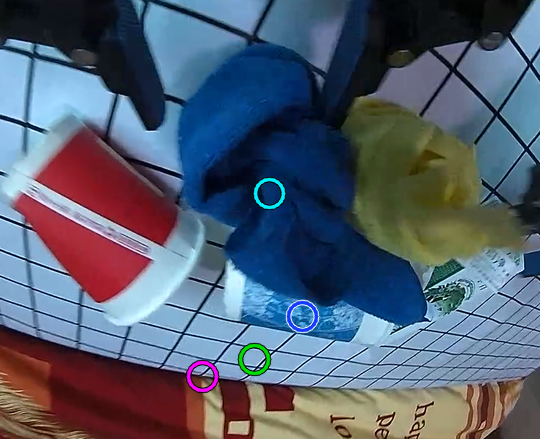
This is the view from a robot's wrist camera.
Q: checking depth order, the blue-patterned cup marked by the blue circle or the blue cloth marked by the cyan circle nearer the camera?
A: blue cloth
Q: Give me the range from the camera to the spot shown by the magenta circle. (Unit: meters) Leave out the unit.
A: 0.351
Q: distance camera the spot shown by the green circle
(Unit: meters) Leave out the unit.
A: 0.312
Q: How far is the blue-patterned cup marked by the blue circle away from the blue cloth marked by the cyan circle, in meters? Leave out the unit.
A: 0.084
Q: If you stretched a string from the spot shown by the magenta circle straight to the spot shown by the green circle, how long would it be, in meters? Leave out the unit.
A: 0.085
